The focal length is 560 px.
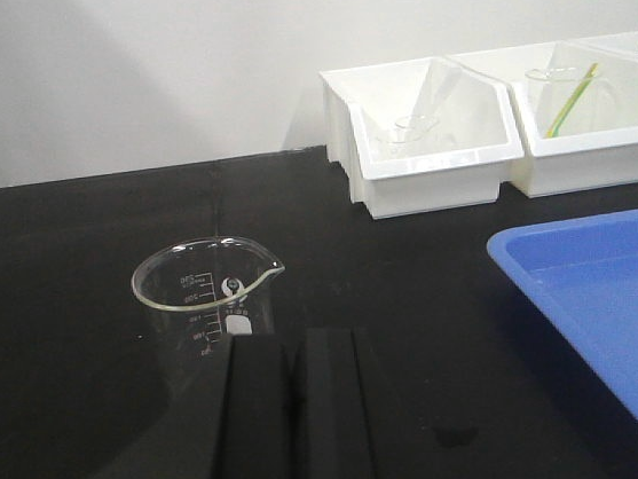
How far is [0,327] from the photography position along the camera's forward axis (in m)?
0.451

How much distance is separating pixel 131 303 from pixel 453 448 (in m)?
0.283

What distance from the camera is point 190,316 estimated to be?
28.3 centimetres

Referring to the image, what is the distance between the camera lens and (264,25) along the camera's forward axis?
0.717 m

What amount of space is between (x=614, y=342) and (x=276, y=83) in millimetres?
525

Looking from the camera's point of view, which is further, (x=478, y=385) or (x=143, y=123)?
(x=143, y=123)

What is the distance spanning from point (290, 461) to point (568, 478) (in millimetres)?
262

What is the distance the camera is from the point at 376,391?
98mm

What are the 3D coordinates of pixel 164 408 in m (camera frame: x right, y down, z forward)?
(-0.098, 0.107, 0.355)

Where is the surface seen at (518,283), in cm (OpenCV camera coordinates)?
(13.5, 3.0, 39.3)

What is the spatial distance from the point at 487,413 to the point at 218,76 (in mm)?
559

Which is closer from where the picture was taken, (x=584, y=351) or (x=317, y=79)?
(x=584, y=351)

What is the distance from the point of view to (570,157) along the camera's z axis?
55.9 centimetres

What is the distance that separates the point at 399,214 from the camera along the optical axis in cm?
57.0

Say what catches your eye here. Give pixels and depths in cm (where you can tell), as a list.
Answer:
- clear spouted beaker (207, 307)
- black table (41, 319): 45.7 cm

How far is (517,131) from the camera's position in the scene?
0.542 m

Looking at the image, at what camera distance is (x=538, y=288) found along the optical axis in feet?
1.268
